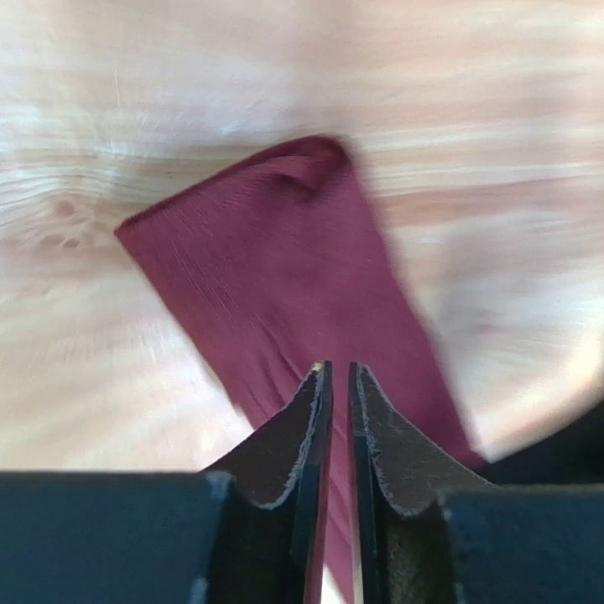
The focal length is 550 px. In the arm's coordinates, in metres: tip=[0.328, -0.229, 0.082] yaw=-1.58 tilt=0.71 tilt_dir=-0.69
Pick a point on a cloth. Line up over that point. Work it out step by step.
Cloth: at (290, 277)
Going straight down, the gripper lands at: (254, 302)
Gap right in the picture ≈ 0.015 m
Gap up in the picture ≈ 0.007 m
Picture right, in the arm's axes = (cos(yaw), sin(yaw)) = (cos(-1.58), sin(-1.58)) = (-0.009, -1.000)
Picture up, in the arm's axes = (-sin(yaw), cos(yaw)) = (1.000, -0.009)
Move = gap right × picture right + gap up × picture up = 0.015 × (-0.009, -1.000) + 0.007 × (1.000, -0.009) = (0.007, -0.015) m
Goal = tip + move = (0.328, -0.229) + (0.007, -0.015) = (0.335, -0.244) m
Length of the move = √(0.007² + (-0.015)²) = 0.017 m
Already lined up (within 0.02 m)? 0.017 < 0.02, so yes
